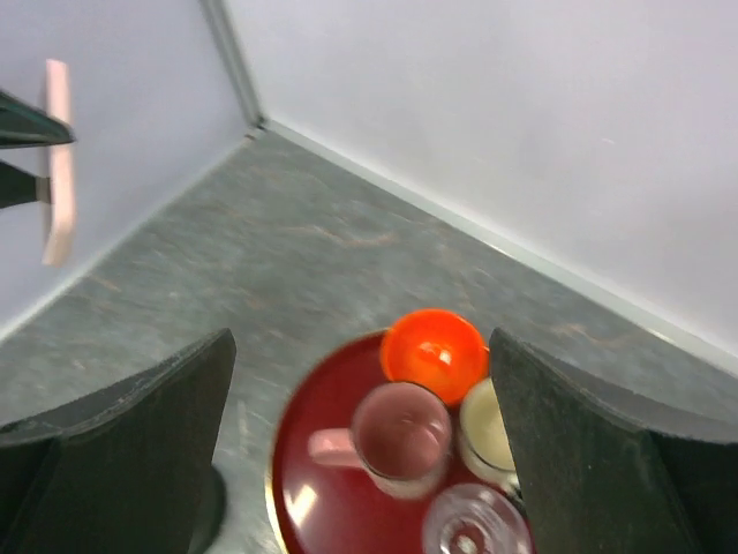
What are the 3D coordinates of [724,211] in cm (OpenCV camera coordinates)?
(33.6, -6.2, 41.8)

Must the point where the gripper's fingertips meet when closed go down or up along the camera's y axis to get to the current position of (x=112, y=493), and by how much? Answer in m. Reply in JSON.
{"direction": "down", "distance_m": 0.017}

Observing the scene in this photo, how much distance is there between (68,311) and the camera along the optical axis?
646 mm

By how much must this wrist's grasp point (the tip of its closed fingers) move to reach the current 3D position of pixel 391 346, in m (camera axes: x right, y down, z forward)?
(0.029, 0.056, 0.354)

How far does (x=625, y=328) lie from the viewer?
54.3 centimetres

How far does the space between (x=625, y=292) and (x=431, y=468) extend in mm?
366

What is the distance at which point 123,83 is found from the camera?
2.178 ft

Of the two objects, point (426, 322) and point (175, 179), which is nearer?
point (426, 322)

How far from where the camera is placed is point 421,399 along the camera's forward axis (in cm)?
41.9

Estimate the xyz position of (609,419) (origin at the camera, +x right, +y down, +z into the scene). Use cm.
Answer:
(4.2, 2.5, 7.8)

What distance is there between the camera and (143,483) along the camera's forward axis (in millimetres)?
89

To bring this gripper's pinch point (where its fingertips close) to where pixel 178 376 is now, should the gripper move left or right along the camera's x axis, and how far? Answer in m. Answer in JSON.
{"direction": "left", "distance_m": 0.043}

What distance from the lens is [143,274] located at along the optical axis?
668 mm

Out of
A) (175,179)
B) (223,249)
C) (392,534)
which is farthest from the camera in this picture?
(175,179)

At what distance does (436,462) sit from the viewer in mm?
366

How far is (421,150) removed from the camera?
639mm

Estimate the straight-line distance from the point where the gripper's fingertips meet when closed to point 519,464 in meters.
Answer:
0.06

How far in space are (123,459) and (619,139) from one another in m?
0.49

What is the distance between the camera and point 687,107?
379 mm

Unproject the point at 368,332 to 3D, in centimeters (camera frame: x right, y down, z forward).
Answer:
(0.2, 7.0, 57.6)

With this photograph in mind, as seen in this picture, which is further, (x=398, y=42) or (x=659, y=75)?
(x=398, y=42)

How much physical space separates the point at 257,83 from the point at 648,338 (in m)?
0.73

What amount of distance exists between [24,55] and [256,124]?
378mm

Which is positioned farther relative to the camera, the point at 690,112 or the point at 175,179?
the point at 175,179

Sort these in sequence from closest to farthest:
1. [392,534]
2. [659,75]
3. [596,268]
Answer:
[659,75]
[392,534]
[596,268]

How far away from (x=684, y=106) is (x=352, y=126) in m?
0.45

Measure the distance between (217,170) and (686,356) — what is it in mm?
735
